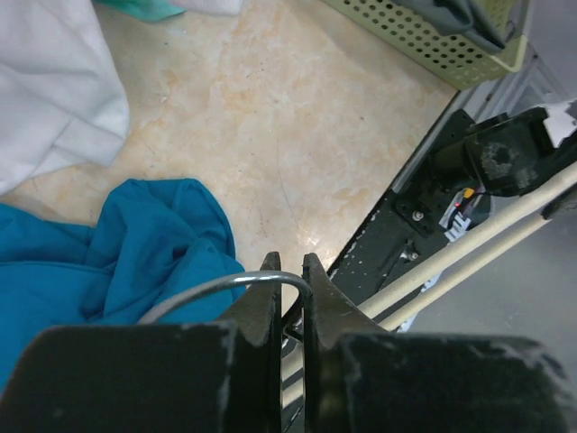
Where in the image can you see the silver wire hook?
(226, 284)

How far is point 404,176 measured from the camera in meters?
0.48

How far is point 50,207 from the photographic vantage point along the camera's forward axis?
0.33 m

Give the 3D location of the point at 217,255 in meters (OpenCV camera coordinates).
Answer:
(-0.064, 0.033, 0.301)

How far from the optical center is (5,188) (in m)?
0.30

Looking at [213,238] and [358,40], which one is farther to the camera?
[358,40]

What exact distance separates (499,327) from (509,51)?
0.39 meters

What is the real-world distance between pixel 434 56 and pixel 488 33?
0.07 meters

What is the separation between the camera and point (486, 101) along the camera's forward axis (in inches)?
21.62

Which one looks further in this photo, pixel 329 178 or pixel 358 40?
pixel 358 40

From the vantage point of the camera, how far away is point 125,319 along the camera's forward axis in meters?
0.27

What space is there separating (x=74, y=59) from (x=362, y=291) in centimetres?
36.4

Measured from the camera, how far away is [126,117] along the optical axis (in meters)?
0.28

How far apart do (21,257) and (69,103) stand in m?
0.13

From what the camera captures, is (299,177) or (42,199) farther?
(299,177)

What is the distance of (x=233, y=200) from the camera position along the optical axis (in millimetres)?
391

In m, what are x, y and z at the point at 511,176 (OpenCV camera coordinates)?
(0.227, -0.042, 0.362)

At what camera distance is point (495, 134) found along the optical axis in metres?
0.36
